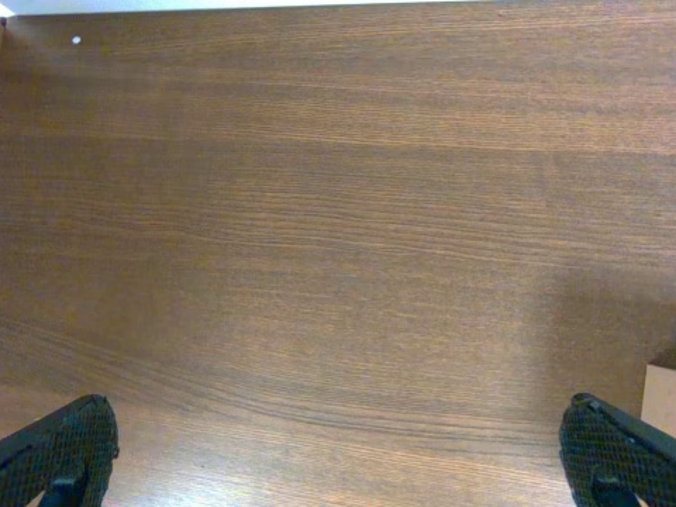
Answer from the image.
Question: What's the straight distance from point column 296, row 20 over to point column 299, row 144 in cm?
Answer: 13.6 centimeters.

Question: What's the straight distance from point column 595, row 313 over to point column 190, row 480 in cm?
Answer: 40.2 centimeters.

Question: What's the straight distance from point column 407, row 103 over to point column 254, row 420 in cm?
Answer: 33.7 centimeters.

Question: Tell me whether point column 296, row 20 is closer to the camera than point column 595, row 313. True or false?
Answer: False.

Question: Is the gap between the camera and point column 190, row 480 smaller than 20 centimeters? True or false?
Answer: False.

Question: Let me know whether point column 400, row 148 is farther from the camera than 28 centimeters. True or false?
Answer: True.

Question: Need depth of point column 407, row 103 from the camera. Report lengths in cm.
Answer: 44.2 centimeters.

